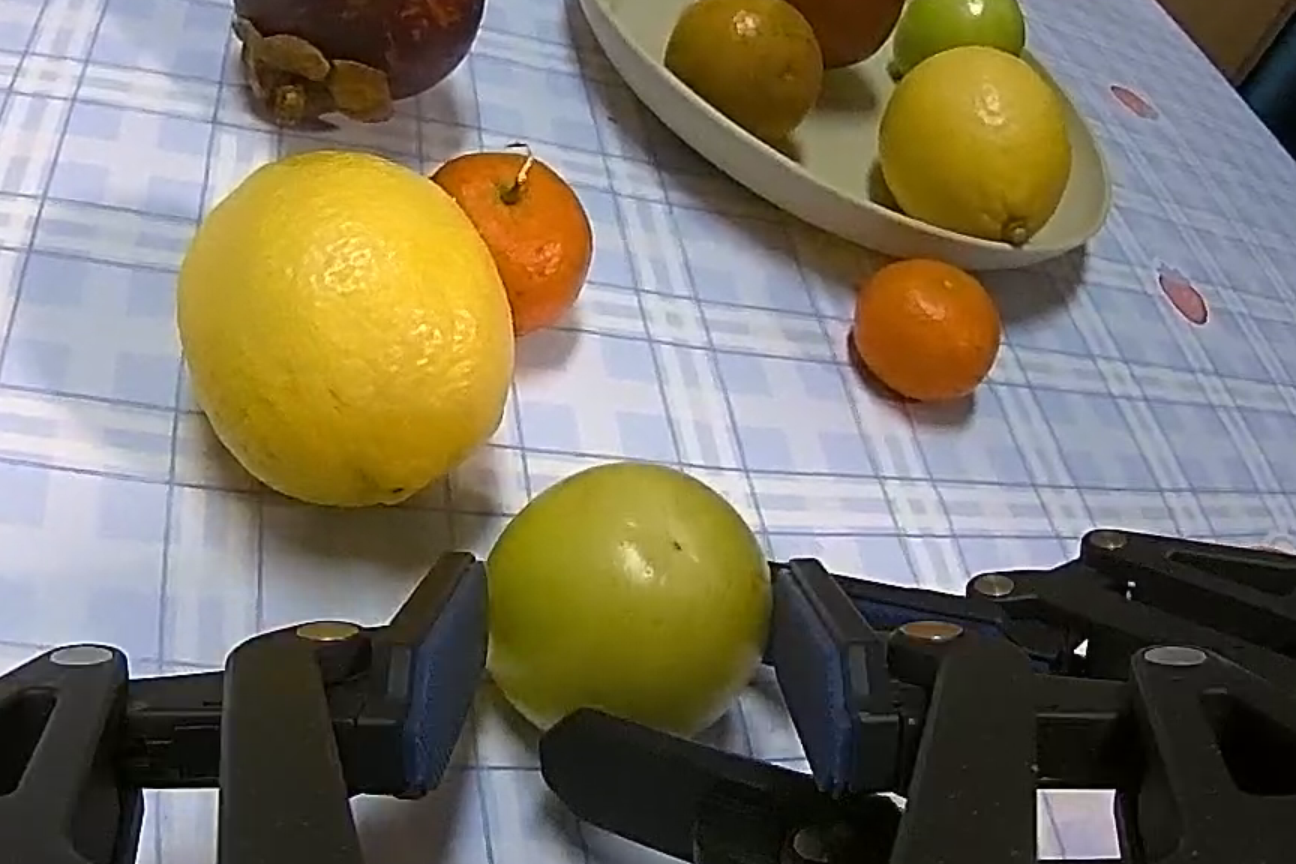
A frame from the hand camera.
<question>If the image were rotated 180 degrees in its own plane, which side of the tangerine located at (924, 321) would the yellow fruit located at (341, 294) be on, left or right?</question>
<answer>Right.</answer>
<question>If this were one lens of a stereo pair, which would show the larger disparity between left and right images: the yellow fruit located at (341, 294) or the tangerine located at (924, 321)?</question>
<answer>The yellow fruit.</answer>
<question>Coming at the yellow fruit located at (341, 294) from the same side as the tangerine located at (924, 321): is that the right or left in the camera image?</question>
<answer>Right.</answer>
